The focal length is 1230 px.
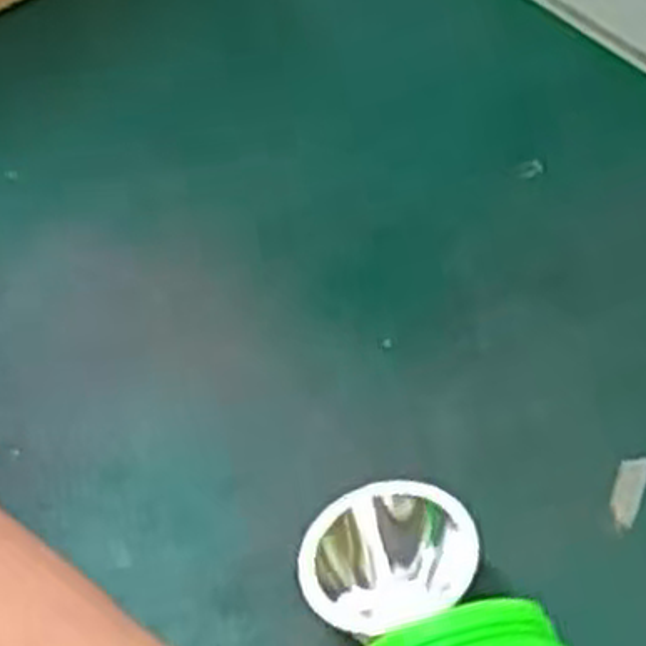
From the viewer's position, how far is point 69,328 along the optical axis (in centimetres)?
41.9

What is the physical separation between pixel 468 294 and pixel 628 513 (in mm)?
86

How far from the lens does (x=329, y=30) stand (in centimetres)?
46.3

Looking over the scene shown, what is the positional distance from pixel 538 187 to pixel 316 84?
0.303 ft

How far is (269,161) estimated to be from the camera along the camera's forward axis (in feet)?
1.428

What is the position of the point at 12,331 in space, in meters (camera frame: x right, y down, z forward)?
(-0.101, 0.002, 0.426)

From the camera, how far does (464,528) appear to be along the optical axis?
0.323 metres

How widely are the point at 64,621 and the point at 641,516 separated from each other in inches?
6.50

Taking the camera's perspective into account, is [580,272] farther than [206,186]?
No

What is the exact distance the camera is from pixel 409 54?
444 millimetres

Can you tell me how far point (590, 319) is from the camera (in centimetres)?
37.5

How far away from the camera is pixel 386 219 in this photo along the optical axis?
41.2 cm

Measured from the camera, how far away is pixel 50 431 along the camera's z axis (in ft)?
1.277

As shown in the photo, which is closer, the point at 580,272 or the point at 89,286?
the point at 580,272

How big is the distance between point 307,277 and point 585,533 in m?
0.123

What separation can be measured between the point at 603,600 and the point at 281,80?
22.5 centimetres

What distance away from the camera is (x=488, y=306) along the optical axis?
0.385 metres

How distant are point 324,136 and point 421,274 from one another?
0.228 feet

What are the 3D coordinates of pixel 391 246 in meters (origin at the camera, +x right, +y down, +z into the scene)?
(0.023, -0.025, 0.407)

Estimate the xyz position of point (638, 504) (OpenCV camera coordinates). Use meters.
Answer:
(0.088, 0.051, 0.345)
